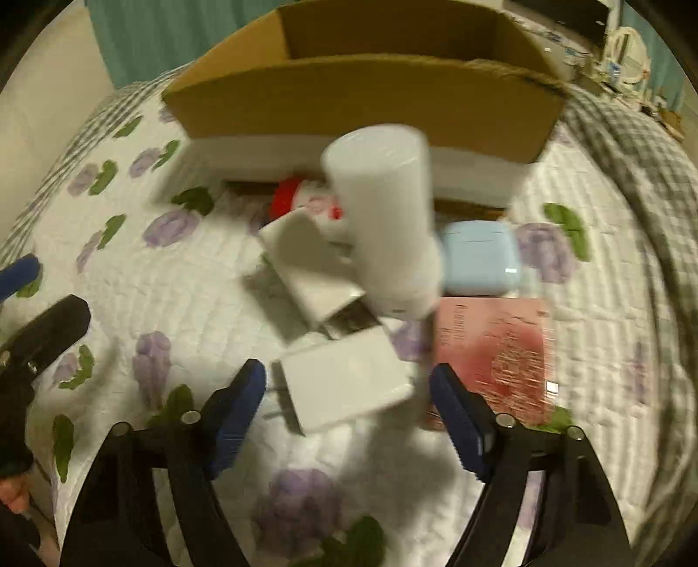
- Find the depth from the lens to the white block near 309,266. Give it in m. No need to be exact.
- 0.11 m, roughly.
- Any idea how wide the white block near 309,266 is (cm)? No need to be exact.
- My estimate is 3 cm.
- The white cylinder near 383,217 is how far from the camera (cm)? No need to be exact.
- About 8 cm.
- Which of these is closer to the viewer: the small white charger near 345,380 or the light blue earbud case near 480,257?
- I'd say the small white charger.
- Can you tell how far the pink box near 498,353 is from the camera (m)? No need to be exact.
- Roughly 0.12 m from the viewpoint.
